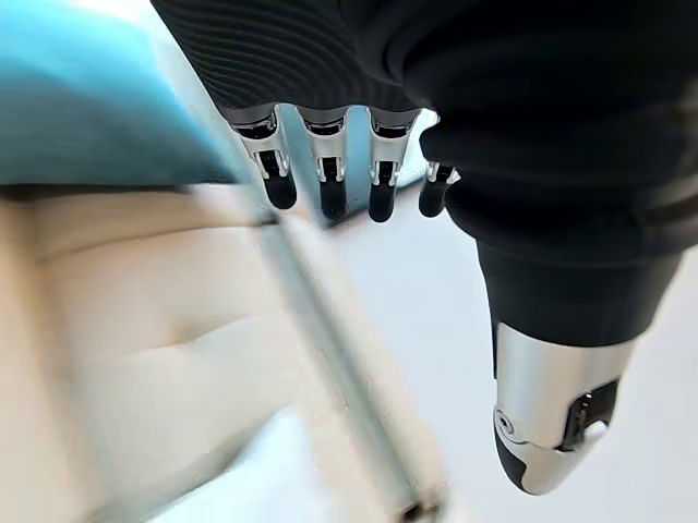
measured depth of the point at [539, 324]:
2.5 in.
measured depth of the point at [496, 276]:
2.8 in.
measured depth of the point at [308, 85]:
3.4 in.
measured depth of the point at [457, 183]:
2.7 in.
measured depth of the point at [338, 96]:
3.6 in.
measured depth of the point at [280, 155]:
5.7 in.
